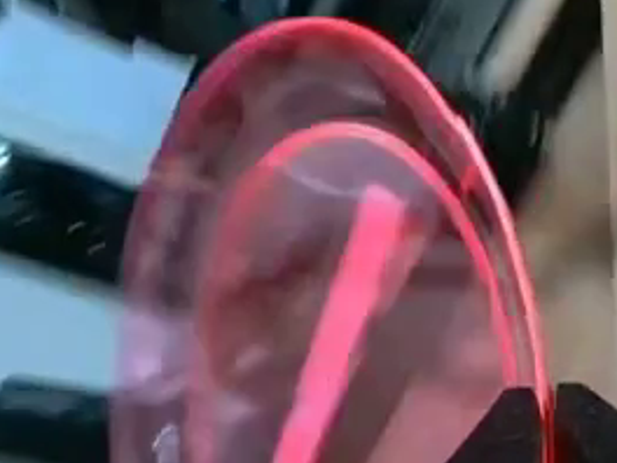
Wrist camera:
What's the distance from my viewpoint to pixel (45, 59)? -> Around 3.23 meters.
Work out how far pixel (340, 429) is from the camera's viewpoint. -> That's 0.16 meters.
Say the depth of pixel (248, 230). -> Around 0.19 meters.
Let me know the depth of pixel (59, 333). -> That's 3.55 meters.
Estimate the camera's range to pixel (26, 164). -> Looks like 3.42 meters.
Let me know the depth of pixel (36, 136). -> Estimated at 3.36 meters.
